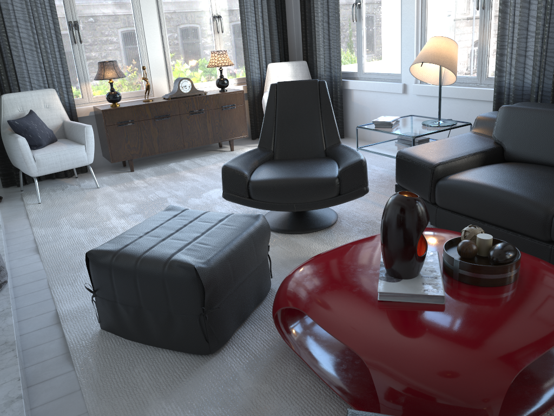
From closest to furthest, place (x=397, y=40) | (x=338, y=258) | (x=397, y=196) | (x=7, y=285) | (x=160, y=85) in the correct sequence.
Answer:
1. (x=397, y=196)
2. (x=338, y=258)
3. (x=7, y=285)
4. (x=397, y=40)
5. (x=160, y=85)

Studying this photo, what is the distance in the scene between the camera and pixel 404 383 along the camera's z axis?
1225mm

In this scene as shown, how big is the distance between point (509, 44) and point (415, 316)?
8.50 feet

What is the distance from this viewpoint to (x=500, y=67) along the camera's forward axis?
11.1 ft

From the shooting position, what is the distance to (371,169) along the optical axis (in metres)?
3.95

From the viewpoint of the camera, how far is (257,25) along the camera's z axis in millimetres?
5111

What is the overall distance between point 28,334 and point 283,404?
1179mm

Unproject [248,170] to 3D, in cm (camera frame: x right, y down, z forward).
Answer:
(-16, -11, 277)

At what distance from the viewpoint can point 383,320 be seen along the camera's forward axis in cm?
141

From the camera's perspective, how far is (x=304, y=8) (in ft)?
17.0

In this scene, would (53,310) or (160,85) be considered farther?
(160,85)

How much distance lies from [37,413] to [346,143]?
3.87m

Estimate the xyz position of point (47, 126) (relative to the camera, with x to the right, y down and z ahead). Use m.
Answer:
(-1.99, -0.54, 4.16)

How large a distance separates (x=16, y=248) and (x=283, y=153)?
1.76 meters

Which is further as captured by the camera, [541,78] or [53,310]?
[541,78]

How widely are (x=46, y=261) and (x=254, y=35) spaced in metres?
3.38

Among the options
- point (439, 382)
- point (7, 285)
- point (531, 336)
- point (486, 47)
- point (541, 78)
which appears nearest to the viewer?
point (439, 382)

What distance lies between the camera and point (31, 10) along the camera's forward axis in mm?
4045

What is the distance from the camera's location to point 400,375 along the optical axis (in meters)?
1.24

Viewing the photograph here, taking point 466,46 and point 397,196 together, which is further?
point 466,46

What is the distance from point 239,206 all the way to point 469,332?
2175 mm

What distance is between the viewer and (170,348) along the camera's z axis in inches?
71.9

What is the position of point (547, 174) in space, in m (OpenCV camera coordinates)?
(1.34, -0.07, 2.38)
